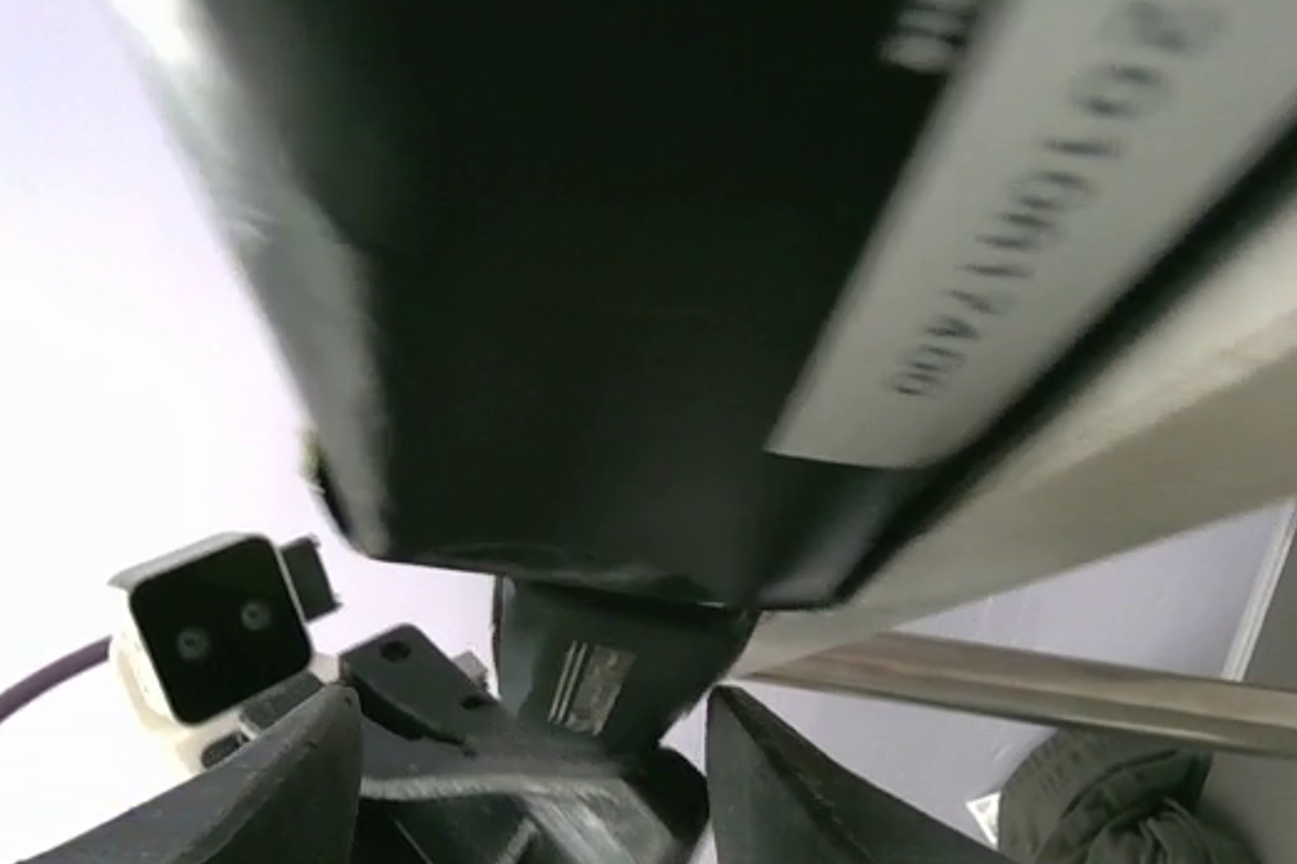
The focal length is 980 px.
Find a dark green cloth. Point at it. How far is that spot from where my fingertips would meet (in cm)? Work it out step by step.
Where the fingertips would meet: pixel (532, 703), depth ≈ 14.9 cm
Dark green cloth: pixel (1101, 805), depth ≈ 55.7 cm
Forward = object depth − fingertip depth = 55.7 − 14.9 = 40.8 cm
Right of the fingertips ≈ 31.7 cm
Down from the fingertips ≈ 11.5 cm
Straight-line distance = √(forward² + right² + down²) = √(40.8² + 31.7² + 11.5²) = 52.9 cm
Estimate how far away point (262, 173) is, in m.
0.054
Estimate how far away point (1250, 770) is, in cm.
51.3
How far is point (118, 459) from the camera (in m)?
0.611
